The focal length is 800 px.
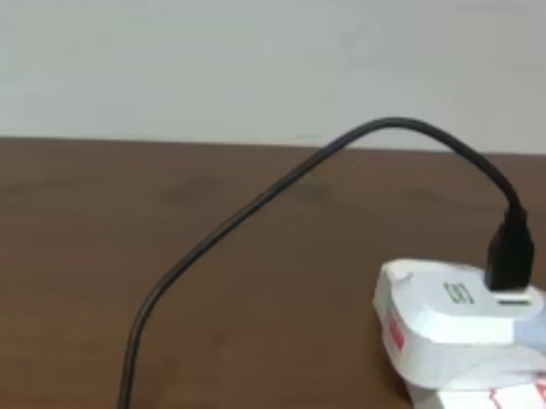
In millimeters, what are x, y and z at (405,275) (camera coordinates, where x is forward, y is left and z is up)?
(370, -56, -32)

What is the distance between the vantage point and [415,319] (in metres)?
0.341

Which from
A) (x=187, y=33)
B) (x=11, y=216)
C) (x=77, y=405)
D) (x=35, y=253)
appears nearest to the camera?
(x=77, y=405)

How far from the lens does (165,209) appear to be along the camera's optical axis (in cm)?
50.9

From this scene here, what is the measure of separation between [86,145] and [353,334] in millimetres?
269

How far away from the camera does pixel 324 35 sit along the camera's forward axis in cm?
57.4

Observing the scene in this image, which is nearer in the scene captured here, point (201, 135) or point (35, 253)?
point (35, 253)

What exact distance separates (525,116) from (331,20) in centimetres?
15.5

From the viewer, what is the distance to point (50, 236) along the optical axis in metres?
0.464

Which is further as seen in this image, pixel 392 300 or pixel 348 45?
pixel 348 45

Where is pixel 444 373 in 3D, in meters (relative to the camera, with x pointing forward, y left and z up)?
(0.341, -0.067, -0.069)

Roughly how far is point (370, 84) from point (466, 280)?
25.7 cm

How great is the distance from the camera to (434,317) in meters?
0.339

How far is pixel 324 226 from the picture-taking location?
0.508m

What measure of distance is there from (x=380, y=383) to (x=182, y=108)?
28.0 centimetres

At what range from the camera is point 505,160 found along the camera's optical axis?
61.8cm

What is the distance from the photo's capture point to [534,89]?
0.607 meters

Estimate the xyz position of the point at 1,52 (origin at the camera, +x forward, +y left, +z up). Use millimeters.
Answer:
(554, 195, 111)

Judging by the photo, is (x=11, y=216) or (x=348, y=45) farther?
(x=348, y=45)

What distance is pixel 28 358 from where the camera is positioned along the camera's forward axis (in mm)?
363

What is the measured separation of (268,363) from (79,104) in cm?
28.1

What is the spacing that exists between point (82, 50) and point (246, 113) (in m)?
0.127

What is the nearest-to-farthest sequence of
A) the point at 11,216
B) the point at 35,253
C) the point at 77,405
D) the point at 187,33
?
1. the point at 77,405
2. the point at 35,253
3. the point at 11,216
4. the point at 187,33
